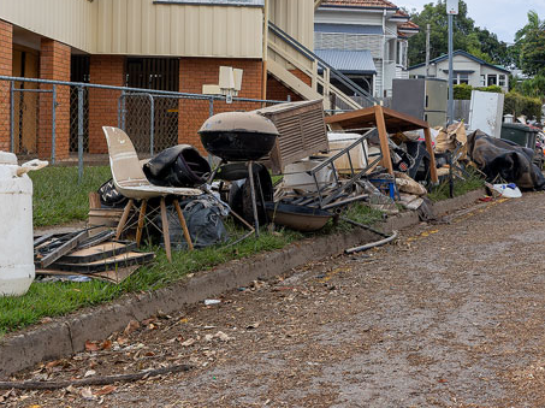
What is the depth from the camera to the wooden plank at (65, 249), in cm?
628.5
